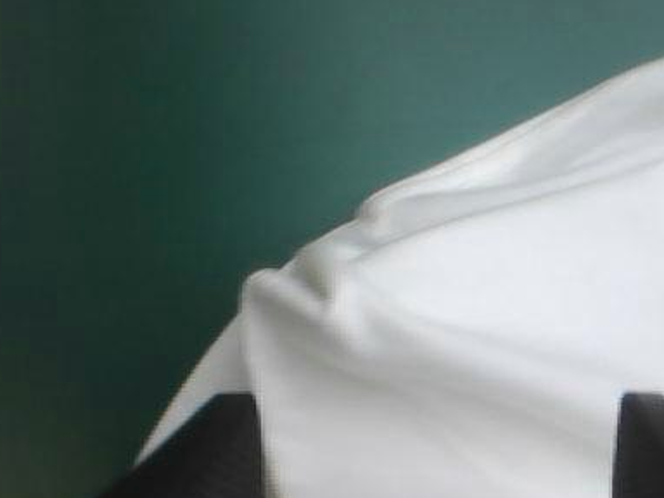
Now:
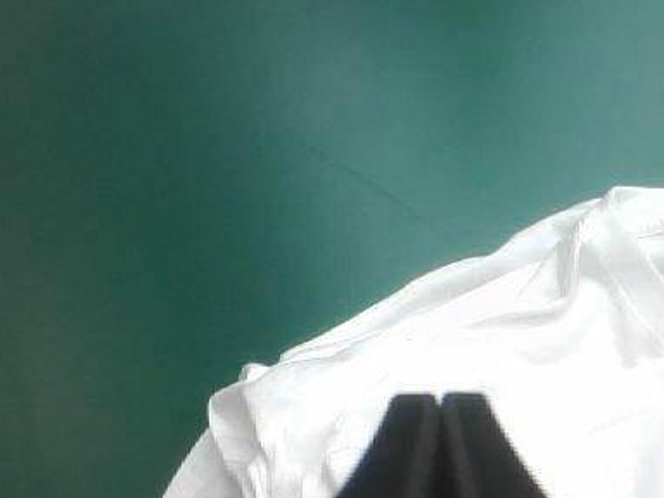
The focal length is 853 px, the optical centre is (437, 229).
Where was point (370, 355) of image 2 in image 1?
[442, 277]
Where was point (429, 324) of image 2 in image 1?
[547, 226]
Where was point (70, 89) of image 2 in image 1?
out of view
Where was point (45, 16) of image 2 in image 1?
out of view
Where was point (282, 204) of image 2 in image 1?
out of view
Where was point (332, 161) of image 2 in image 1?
out of view
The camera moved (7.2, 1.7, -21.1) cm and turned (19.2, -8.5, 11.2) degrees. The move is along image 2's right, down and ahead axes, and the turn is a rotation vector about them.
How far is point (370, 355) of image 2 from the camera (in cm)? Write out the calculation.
Same point in image 1: (442, 277)
Lens distortion: small
Without the rotation = (442, 277) rotated by (-19.2, 8.5, -11.2) degrees = (616, 567)
Parallax in x = 616 − 370 = 246 px
Pixels from centre = 616 − 437 = 179 px
Depth = (focal length × move right − pixels from centre × move ahead) / parallax = (853 × 7.2 − 179 × (-21.1)) / 246 = (6141.6 − (-3776.9)) / 246 = 9918.5 / 246 = 40.3 cm
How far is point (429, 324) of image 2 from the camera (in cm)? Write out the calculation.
Same point in image 1: (547, 226)
Lens distortion: small
Without the rotation = (547, 226) rotated by (-19.2, 8.5, -11.2) degrees = (716, 489)
Parallax in x = 716 − 429 = 287 px
Pixels from centre = 716 − 437 = 279 px
Depth = (focal length × move right − pixels from centre × move ahead) / parallax = (853 × 7.2 − 279 × (-21.1)) / 287 = (6141.6 − (-5886.9)) / 287 = 12028.5 / 287 = 41.9 cm
